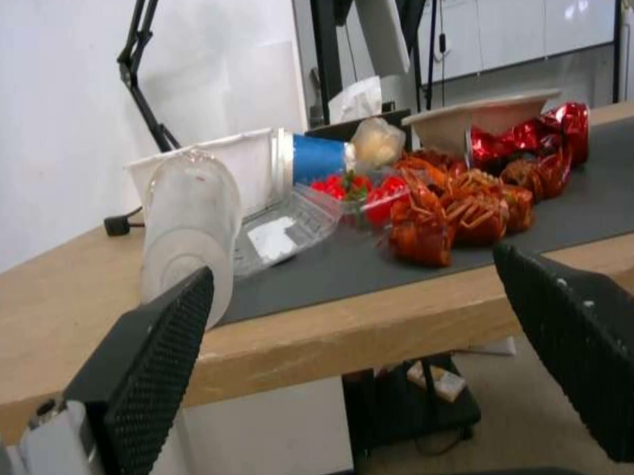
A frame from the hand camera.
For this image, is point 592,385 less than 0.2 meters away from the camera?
Yep.

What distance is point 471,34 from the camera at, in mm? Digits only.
2470

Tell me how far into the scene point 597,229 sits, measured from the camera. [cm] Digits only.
23.8

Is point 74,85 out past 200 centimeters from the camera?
Nope.

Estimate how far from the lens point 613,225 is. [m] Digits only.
0.238

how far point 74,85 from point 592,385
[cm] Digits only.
100.2

